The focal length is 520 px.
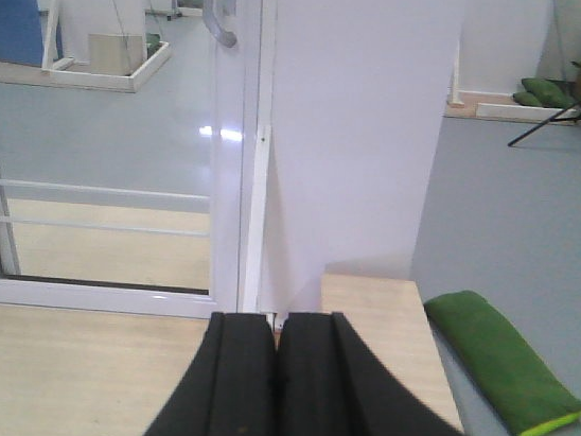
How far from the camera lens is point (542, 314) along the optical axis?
5.497 feet

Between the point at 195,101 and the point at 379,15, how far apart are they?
44.7 cm

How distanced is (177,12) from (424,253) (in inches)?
49.65

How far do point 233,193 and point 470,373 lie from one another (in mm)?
781

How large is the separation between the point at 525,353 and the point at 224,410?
1507mm

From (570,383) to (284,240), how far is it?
0.852 m

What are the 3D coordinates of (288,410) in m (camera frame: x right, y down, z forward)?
(0.000, 0.031, 0.085)

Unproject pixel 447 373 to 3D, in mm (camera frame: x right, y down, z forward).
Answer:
(416, 413, 1406)

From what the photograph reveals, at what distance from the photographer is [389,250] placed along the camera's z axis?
1.355 metres

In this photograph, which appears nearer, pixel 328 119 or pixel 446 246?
pixel 328 119

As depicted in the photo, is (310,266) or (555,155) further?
(555,155)

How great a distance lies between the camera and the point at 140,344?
4.495 feet

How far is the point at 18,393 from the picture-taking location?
47.03 inches

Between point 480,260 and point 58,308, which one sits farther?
point 480,260

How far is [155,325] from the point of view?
1435 mm

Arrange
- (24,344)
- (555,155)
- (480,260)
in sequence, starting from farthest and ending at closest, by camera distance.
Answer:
(555,155)
(480,260)
(24,344)

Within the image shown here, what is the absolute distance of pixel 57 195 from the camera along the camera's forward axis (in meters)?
1.316

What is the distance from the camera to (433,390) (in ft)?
3.439

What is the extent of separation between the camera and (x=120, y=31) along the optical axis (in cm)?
113.3

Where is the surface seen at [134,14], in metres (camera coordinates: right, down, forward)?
(-0.336, -0.439, 1.114)

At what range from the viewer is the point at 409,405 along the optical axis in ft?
0.274

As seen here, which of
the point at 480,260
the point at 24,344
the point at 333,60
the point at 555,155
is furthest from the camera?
the point at 555,155

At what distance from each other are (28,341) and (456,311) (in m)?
1.177
